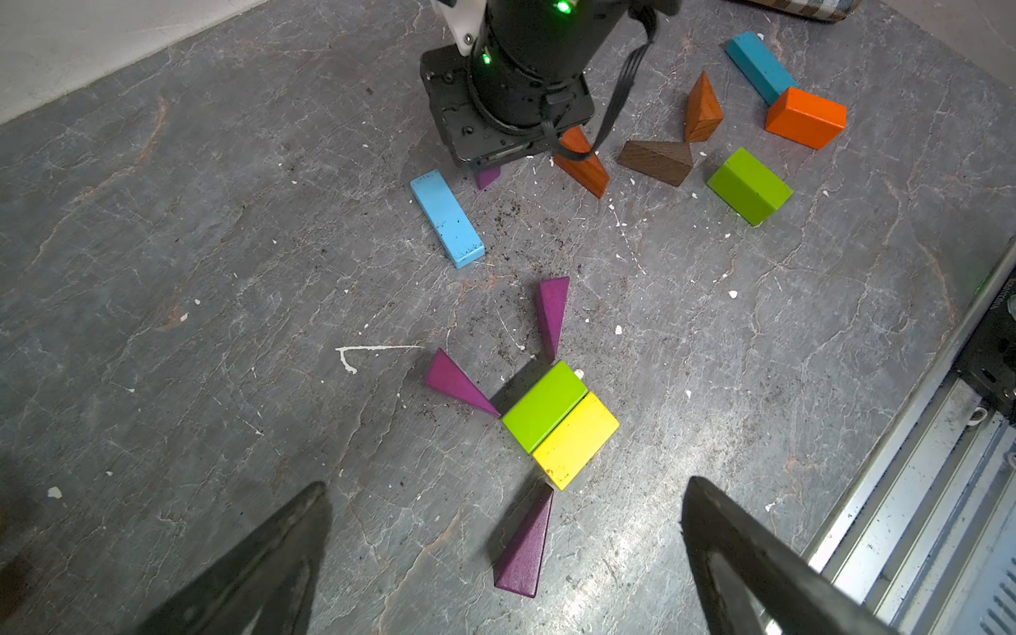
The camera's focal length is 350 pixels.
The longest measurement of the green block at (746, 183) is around 6 cm.
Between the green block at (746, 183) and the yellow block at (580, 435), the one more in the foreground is the yellow block.
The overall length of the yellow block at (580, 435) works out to 6 cm.
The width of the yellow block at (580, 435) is 3 cm.
